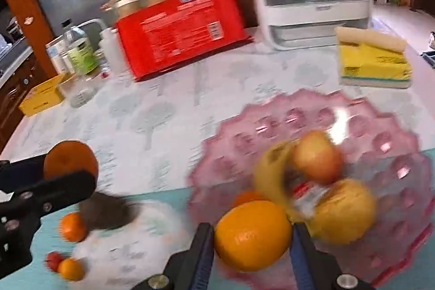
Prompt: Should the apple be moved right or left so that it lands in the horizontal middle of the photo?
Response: left

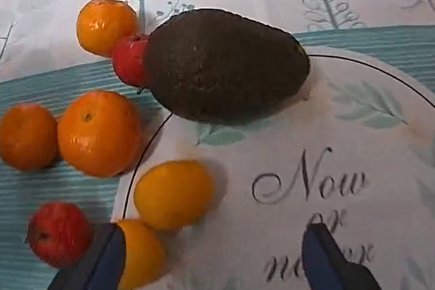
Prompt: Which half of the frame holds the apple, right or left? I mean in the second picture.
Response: left

